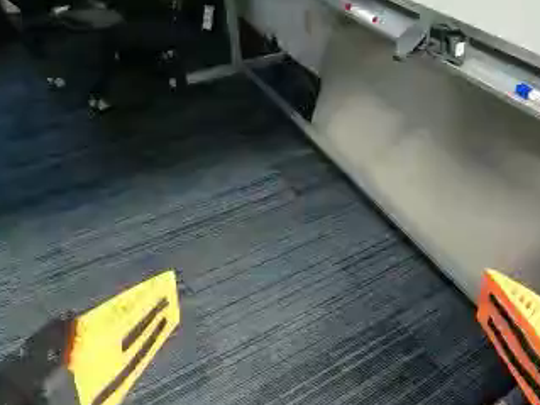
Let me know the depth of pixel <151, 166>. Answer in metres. 1.647 metres.
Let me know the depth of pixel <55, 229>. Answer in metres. 1.436 metres.
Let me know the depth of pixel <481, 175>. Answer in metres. 0.981 metres.
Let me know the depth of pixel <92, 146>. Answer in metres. 1.770 metres.
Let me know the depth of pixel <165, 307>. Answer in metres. 0.191 metres.
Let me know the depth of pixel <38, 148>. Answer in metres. 1.780 metres.
